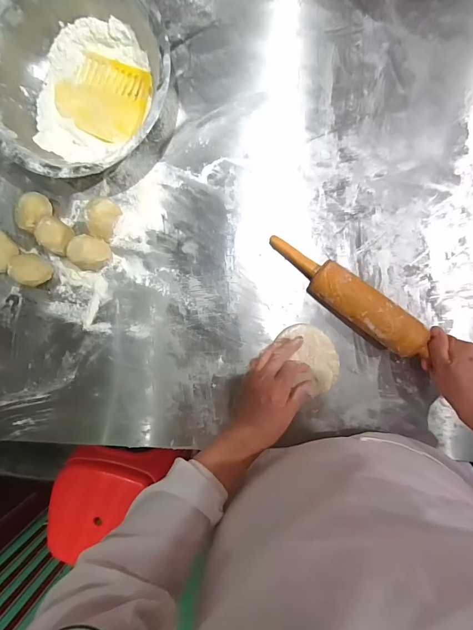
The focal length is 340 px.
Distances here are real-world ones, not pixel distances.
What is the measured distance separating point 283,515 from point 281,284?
33.1 centimetres

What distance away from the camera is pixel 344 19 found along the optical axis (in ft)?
1.685

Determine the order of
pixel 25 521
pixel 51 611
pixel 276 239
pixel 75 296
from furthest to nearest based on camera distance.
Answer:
pixel 25 521 > pixel 75 296 > pixel 276 239 > pixel 51 611

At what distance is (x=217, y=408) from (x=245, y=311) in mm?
163

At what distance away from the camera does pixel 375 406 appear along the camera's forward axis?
532 millimetres

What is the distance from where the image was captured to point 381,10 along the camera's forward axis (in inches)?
19.92

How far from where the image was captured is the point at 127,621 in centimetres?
28.4

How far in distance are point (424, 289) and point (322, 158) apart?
25.4 centimetres

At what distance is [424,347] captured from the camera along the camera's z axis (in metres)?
0.463

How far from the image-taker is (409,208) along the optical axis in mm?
517

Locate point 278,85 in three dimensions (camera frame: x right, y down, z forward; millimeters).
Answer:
(65, -353, 526)

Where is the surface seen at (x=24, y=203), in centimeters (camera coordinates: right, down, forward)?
(-32.2, -16.9, 52.0)

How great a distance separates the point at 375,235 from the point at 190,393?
15.00 inches

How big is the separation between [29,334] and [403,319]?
583mm

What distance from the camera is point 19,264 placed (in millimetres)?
521

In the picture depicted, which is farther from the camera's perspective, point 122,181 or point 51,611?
point 122,181

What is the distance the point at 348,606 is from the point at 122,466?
0.885m

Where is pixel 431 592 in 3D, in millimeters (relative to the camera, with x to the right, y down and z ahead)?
(99, 141, 174)

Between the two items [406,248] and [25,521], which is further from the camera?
[25,521]

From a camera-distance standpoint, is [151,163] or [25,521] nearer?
[151,163]

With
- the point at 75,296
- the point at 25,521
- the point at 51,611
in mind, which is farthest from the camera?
the point at 25,521

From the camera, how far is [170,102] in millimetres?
535

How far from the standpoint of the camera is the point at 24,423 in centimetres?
58.3
